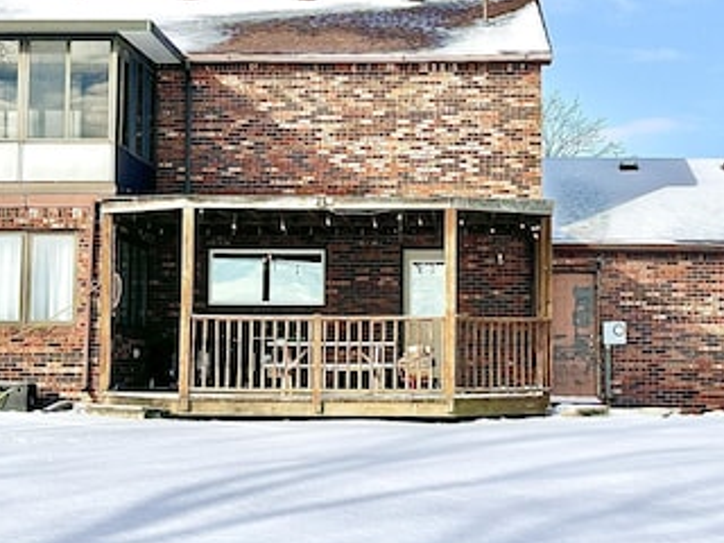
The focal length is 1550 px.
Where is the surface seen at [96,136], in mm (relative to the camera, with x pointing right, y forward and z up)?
(-3524, 20548, 1784)

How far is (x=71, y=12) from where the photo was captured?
988 inches

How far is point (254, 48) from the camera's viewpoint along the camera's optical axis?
23.0 m

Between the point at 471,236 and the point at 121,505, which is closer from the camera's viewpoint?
the point at 121,505

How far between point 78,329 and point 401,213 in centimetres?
452

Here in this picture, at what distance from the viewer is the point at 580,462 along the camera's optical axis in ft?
45.2

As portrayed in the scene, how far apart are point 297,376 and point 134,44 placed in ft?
17.2

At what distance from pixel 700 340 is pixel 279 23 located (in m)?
8.13

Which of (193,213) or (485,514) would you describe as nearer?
(485,514)

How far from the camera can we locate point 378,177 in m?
22.6

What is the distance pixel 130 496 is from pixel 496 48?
486 inches

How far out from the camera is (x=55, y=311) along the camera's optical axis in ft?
67.7

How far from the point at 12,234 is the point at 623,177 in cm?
1046

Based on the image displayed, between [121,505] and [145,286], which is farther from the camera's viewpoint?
[145,286]

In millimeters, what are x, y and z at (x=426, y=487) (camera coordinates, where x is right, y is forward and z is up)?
(514, 12482, -1714)

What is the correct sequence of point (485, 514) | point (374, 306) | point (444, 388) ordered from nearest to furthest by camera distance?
point (485, 514) → point (444, 388) → point (374, 306)

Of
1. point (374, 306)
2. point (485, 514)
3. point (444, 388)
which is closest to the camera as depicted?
point (485, 514)

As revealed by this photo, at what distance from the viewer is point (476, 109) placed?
2253cm

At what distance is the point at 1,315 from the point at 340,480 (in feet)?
30.2

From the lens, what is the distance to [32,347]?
811 inches

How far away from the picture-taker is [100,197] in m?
20.4

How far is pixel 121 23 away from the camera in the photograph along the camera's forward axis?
20.0 m

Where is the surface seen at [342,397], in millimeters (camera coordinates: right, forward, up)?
(-234, 19047, -1524)
